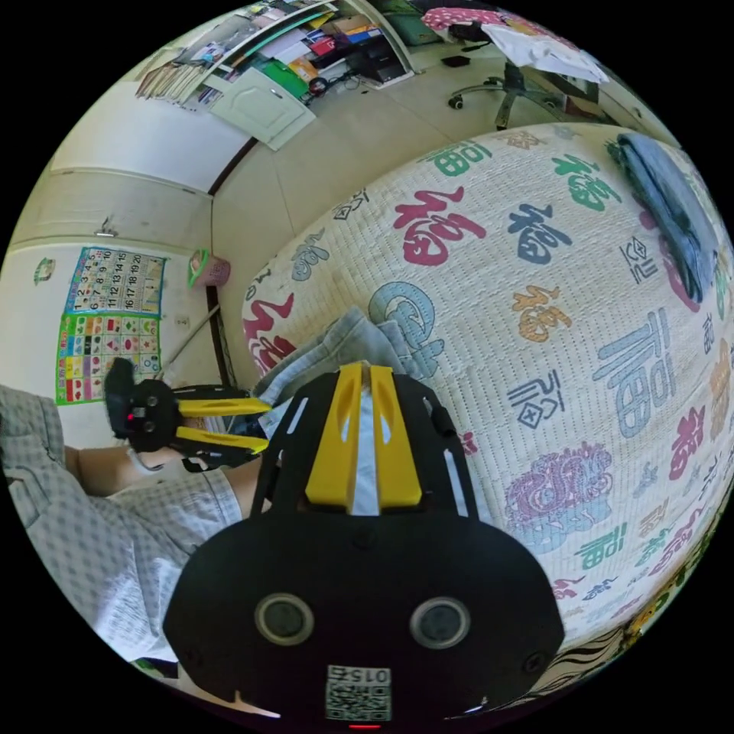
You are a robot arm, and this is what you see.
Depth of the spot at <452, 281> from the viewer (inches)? ~8.4 inches
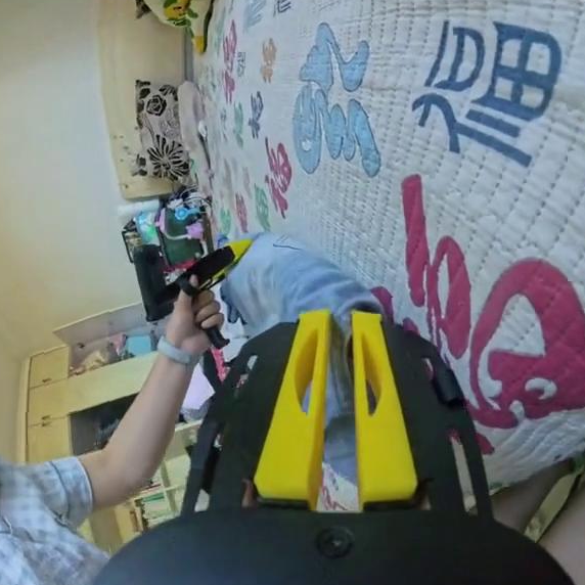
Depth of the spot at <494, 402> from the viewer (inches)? ~4.8 inches
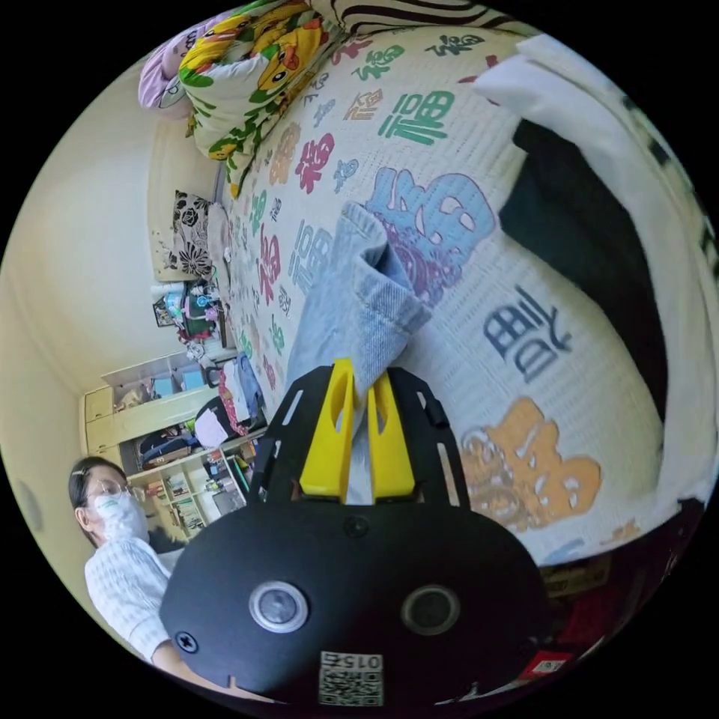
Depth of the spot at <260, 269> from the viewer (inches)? ~20.9 inches
